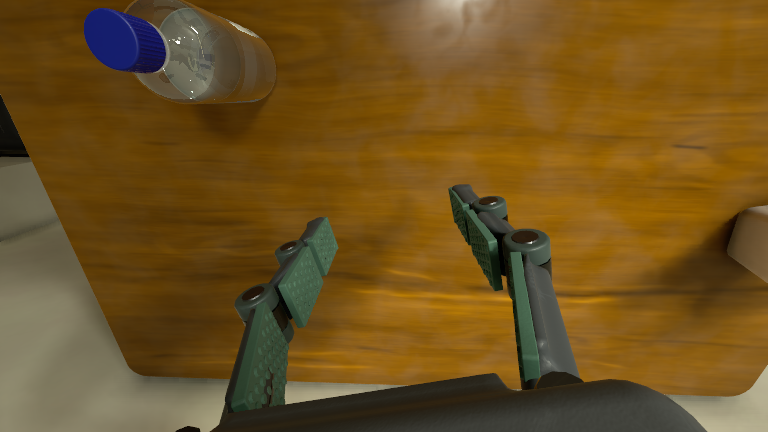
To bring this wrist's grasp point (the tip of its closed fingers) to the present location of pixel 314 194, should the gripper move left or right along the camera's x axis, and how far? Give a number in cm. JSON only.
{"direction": "left", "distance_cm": 8.1}

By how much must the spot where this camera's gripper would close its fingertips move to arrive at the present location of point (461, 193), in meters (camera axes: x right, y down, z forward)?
(0.040, -0.022, -0.009)

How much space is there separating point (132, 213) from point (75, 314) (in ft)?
1.479

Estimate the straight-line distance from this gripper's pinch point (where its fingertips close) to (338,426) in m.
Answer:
0.130

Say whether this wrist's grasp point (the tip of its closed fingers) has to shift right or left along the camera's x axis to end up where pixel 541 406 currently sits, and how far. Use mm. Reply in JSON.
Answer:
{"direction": "right", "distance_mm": 17}

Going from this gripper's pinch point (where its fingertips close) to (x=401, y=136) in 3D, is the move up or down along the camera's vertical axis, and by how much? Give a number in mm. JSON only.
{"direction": "up", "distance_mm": 90}

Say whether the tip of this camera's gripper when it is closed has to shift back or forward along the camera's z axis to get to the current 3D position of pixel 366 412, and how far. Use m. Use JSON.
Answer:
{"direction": "back", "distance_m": 0.124}

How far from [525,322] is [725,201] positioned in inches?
15.98

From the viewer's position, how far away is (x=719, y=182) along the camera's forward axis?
299 millimetres

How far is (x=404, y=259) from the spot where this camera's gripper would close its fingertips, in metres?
0.184

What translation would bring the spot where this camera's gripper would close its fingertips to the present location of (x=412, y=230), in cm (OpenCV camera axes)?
(2.9, 0.8, 16.3)

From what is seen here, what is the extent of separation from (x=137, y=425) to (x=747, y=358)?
0.825 metres

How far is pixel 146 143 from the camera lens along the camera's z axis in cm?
30.5

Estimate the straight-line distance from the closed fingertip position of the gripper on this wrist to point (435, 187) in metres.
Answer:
0.156

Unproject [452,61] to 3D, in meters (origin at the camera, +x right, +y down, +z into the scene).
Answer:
(0.063, -0.143, 0.265)

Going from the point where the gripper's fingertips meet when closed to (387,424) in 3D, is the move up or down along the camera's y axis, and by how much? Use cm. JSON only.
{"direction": "down", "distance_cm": 2.1}

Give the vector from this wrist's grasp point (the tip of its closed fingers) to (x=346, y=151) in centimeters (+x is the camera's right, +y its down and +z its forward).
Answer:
(-4.3, -7.7, 13.1)

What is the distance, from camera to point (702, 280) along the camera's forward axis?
1.129 feet

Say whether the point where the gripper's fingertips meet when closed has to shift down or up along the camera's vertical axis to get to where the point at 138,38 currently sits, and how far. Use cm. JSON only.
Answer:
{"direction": "up", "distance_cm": 9.8}

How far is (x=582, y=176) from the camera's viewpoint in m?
0.302
